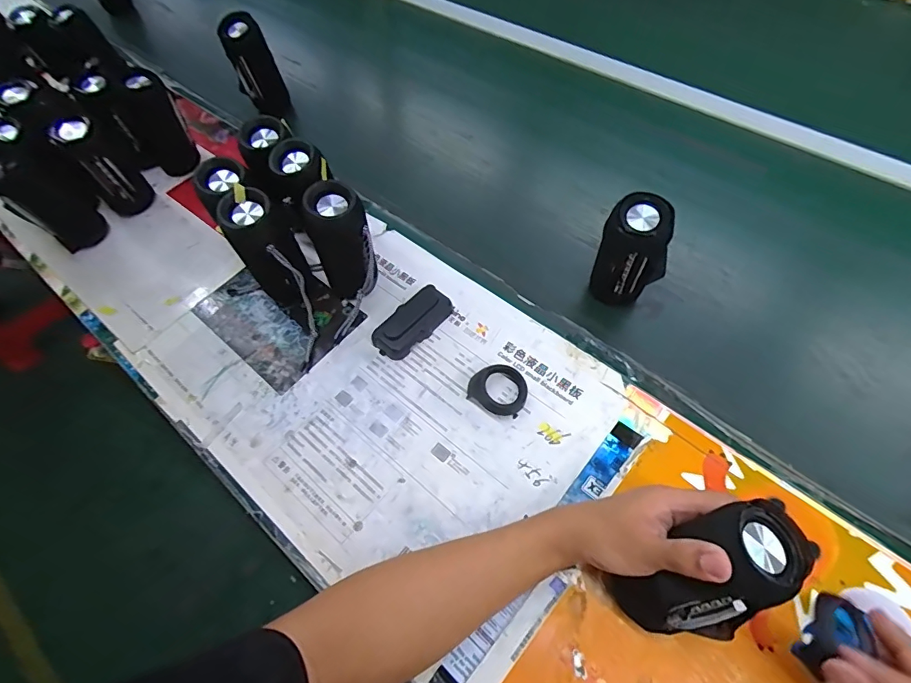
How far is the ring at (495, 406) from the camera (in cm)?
53.4
